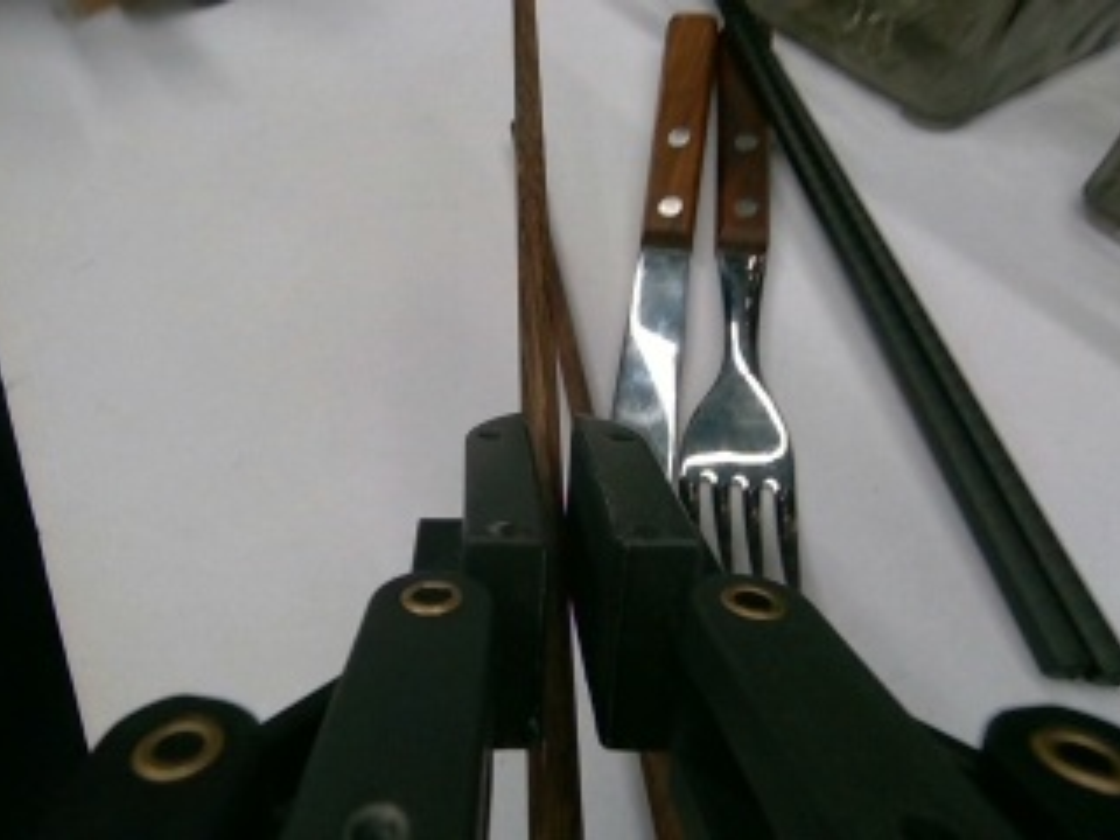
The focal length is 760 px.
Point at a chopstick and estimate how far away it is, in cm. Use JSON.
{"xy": [1051, 603], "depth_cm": 13.6}
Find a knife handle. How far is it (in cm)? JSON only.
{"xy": [687, 89], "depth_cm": 22.1}
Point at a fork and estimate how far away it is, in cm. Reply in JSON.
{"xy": [736, 442], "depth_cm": 16.5}
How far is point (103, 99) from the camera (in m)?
0.284
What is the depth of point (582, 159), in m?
0.228
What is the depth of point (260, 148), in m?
0.253
